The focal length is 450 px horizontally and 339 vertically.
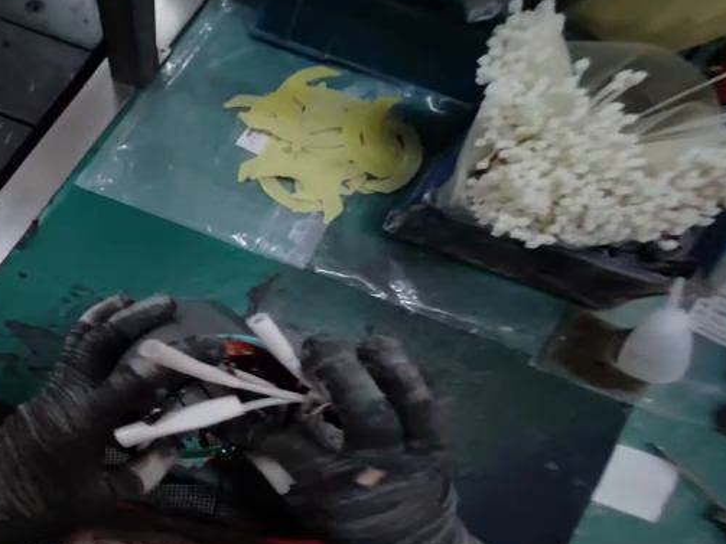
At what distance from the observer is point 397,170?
0.442 meters

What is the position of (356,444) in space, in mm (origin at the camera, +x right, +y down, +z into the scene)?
(1, 97, 199)

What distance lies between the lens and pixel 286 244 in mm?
378

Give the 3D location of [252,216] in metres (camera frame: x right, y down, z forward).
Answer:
(-0.084, -0.061, 0.379)

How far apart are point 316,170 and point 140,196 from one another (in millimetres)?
143

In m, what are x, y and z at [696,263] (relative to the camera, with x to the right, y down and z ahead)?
(0.203, 0.002, 0.434)

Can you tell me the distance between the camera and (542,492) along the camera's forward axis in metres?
0.394

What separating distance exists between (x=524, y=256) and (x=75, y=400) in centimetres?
34.6

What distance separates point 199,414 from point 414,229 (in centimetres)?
27.2

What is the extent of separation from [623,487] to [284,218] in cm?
37.3

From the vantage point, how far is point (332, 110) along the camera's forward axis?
0.433m

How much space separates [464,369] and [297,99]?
31.5 cm

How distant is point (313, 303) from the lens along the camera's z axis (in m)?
0.377

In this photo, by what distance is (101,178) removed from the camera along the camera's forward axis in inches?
13.38

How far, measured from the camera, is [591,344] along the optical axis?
44.9 centimetres

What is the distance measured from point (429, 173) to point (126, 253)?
257mm

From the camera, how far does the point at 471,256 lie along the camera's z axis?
42.7 cm

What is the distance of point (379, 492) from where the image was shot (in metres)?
0.200
